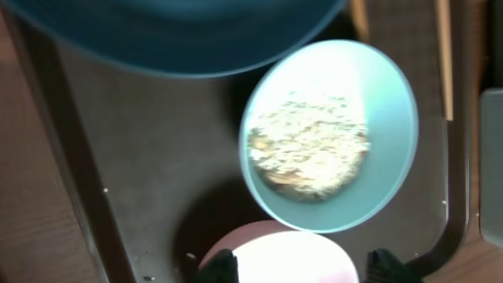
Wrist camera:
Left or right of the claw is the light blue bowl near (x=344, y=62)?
Right.
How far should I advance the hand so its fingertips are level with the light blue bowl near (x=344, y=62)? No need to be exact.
0.15 m.
